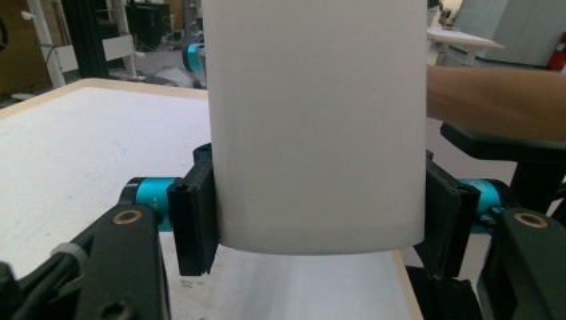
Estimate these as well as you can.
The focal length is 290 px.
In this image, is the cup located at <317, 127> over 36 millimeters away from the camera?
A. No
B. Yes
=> B
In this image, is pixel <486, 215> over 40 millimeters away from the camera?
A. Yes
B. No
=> A
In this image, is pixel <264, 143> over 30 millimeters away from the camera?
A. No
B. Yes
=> B
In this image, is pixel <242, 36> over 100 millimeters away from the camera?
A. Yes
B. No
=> B
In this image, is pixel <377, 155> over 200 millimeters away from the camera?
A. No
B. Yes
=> A
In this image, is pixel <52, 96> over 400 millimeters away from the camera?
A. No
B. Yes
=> B
